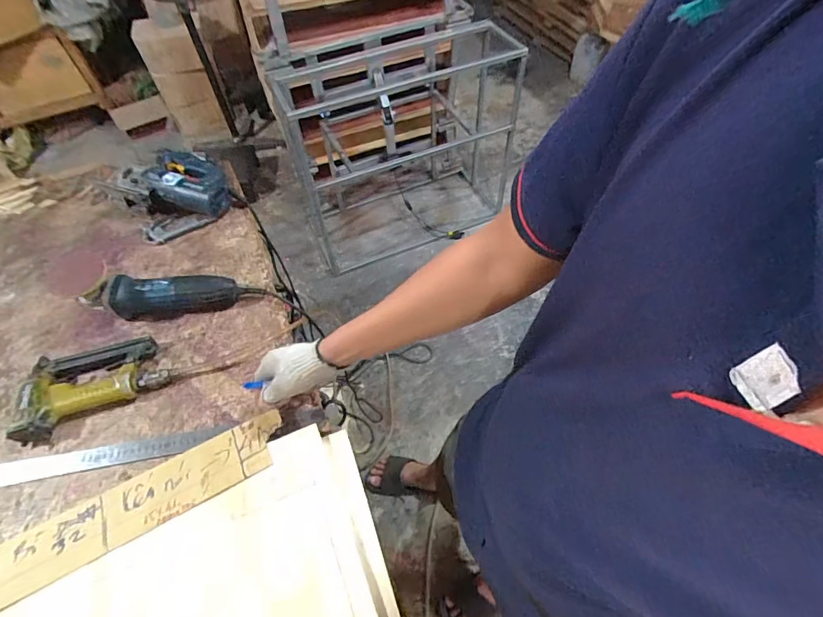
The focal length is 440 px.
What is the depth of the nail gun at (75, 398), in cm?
67.6
